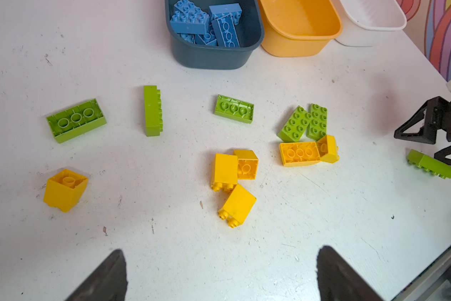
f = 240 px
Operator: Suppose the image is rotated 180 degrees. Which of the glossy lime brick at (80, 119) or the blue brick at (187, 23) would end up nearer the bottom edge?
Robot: the blue brick
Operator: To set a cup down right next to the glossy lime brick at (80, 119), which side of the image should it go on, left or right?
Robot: left
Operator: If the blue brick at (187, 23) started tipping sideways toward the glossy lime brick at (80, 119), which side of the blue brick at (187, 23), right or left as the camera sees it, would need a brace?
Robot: left
